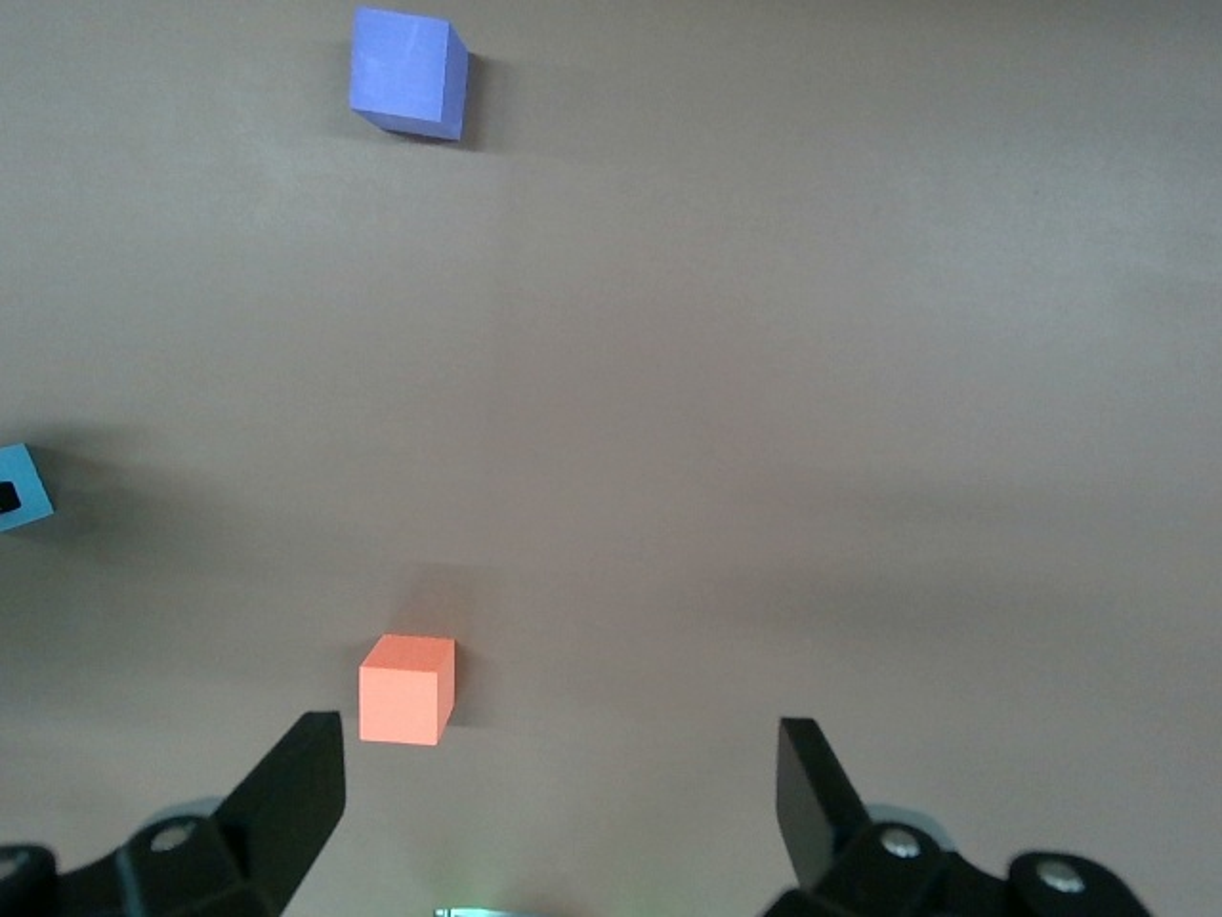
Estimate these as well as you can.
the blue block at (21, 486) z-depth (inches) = 22.7
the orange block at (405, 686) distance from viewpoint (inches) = 22.1
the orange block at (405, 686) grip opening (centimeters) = 7.6
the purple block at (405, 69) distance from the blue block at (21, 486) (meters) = 0.443
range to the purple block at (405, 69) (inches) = 18.3
